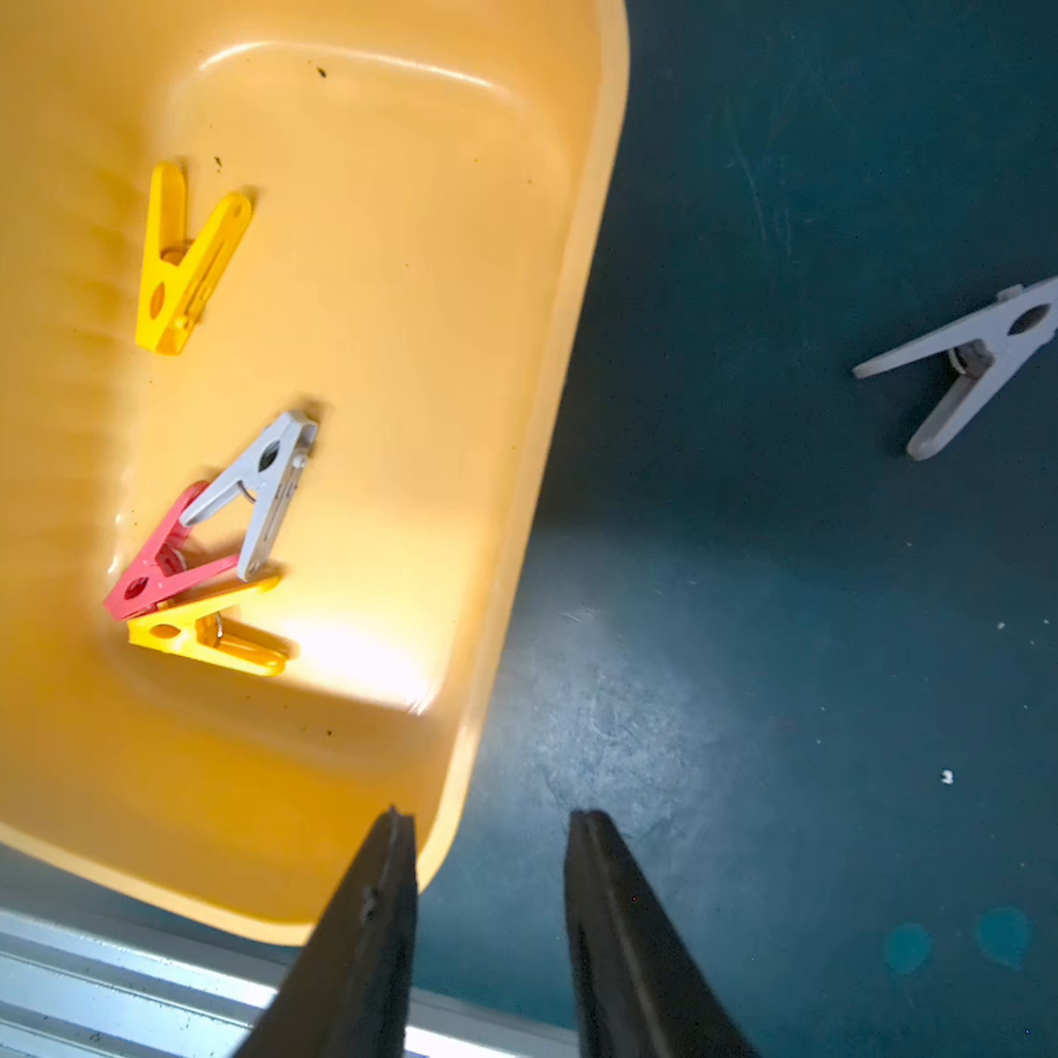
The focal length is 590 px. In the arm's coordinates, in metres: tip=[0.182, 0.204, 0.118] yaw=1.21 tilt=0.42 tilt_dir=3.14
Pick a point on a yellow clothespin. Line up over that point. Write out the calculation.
Yellow clothespin: pixel (180, 270)
Spot straight below the gripper: (528, 658)
Offset right in the image ~ -0.119 m
Offset up in the image ~ 0.122 m
Image right, in the arm's axes = (cos(yaw), sin(yaw)) = (cos(1.21), sin(1.21)) = (0.353, 0.936)
Image up, in the arm's axes = (-sin(yaw), cos(yaw)) = (-0.936, 0.353)
Move = offset right * image right + offset up * image up = -0.119 * (0.353, 0.936) + 0.122 * (-0.936, 0.353) = (-0.156, -0.068) m
New position = tip + move = (0.182, 0.204) + (-0.156, -0.068) = (0.026, 0.136) m
Distance to move = sqrt((-0.156)**2 + (-0.068)**2) = 0.170 m
Lined up already (within 0.02 m)? 0.170 >= 0.02, so no
